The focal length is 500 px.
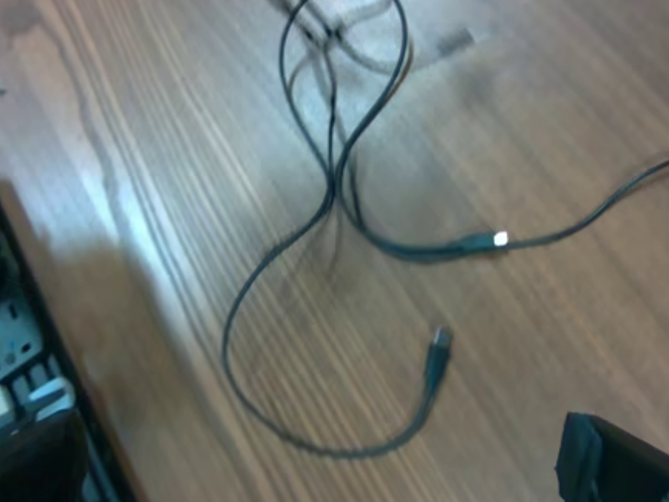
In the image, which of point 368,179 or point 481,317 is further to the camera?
point 368,179

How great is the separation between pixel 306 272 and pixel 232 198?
0.300 feet

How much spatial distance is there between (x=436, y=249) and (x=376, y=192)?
0.065 m

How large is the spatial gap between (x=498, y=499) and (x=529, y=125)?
0.271 meters

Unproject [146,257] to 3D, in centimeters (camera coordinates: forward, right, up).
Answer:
(42.9, -16.2, -0.5)

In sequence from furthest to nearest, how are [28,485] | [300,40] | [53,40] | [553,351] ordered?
[53,40] > [300,40] > [553,351] > [28,485]

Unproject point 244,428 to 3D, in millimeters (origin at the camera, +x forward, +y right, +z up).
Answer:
(387, -70, -138)

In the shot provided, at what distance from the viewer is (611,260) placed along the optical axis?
35.3 cm

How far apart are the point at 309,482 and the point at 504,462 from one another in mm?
141

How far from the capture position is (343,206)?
400mm

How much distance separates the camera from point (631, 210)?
35.5cm

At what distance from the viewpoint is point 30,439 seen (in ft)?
0.255

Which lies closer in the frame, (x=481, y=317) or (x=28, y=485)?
(x=28, y=485)

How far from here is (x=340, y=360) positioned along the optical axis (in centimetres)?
38.0

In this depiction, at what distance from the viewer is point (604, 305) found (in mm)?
349

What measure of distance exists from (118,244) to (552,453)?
14.97 inches

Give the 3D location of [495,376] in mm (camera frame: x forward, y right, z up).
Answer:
(356, 114, -89)

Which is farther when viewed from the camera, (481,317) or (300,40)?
(300,40)

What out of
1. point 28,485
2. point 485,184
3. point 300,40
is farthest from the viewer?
point 300,40

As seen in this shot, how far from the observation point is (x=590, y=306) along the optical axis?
0.350 m

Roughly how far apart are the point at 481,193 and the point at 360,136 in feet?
0.347

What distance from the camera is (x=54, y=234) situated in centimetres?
45.4

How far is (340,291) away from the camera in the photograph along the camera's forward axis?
0.389 meters
